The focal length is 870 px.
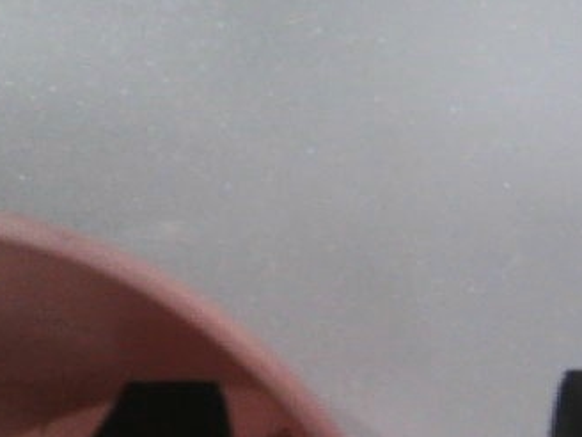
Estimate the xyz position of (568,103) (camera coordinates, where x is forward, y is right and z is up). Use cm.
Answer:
(15.6, 5.1, 2.1)

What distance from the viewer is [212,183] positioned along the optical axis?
0.164 m

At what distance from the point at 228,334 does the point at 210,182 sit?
1.13 inches

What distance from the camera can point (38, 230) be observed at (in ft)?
0.545

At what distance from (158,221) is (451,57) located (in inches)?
2.45

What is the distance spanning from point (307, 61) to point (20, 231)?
6.1cm

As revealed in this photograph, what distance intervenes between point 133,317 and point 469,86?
2.84 inches

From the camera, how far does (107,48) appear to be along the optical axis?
6.63 inches

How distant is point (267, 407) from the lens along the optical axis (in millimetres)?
151

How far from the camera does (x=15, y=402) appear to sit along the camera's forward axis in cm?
15.3

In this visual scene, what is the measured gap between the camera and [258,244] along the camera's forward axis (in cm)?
16.2

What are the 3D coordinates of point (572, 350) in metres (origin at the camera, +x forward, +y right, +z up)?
(0.153, 0.050, -0.024)

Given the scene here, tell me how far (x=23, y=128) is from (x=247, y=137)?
0.138 ft

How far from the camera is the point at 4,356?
0.145 m

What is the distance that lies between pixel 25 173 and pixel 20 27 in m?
0.028

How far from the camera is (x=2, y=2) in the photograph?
172mm

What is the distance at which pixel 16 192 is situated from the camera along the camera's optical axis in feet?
0.554

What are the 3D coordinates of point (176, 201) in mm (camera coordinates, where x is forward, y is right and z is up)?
(165, -21, 3)
